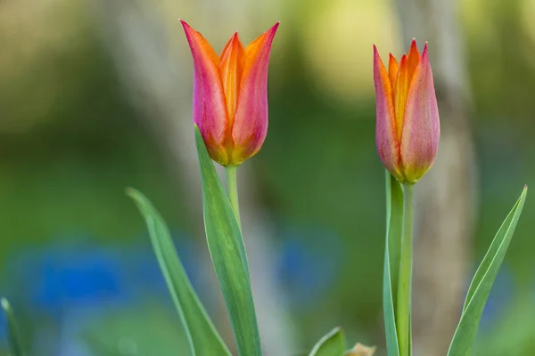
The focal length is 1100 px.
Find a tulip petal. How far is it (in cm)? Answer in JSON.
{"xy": [209, 95], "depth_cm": 47.8}
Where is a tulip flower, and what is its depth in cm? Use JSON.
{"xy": [231, 95], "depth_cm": 48.3}
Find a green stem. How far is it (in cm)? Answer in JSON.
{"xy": [233, 190], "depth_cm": 49.3}
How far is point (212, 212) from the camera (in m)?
0.490
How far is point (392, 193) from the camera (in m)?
0.531
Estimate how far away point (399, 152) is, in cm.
48.9
